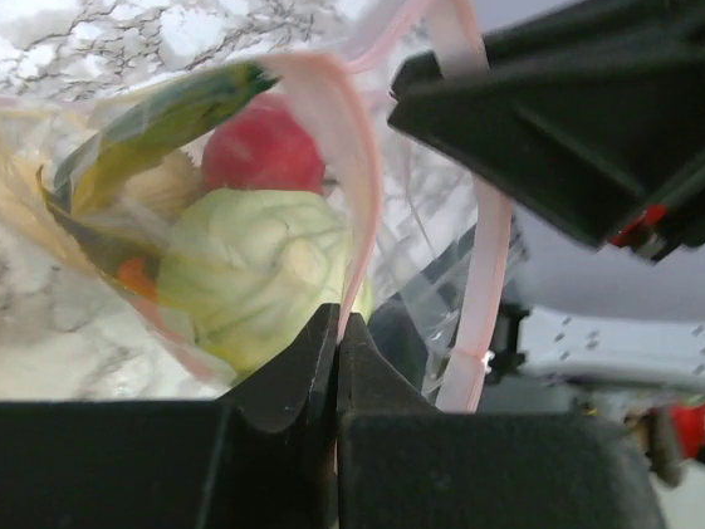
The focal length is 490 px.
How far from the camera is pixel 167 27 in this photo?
1.395ft

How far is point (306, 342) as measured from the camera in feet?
0.366

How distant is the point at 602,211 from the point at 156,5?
0.416 metres

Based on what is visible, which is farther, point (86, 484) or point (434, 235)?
point (434, 235)

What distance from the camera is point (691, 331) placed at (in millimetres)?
446

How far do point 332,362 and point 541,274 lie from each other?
31.30 inches

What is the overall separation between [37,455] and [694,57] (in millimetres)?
153

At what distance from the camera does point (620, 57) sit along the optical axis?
0.421ft

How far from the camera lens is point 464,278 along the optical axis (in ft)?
2.287

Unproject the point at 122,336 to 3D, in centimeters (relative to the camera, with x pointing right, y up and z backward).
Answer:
(-17.6, -5.5, -37.8)

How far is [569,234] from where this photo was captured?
0.532ft

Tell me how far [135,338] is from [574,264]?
2.175 feet

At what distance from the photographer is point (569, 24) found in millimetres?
147

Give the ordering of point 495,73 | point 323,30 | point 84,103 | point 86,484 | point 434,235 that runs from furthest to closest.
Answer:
point 434,235 > point 323,30 > point 84,103 > point 495,73 > point 86,484

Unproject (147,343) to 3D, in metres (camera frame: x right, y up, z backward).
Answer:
(-0.162, -0.063, -0.390)

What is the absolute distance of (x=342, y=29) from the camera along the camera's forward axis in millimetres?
577

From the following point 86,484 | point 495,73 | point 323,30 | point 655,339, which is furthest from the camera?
point 323,30

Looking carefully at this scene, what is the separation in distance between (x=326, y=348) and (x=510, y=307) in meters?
0.443

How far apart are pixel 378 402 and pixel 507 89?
0.346 ft

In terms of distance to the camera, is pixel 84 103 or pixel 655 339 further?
pixel 655 339

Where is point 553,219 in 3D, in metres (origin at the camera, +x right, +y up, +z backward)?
(0.066, 0.015, -0.161)

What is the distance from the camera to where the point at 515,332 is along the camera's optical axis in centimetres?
50.4
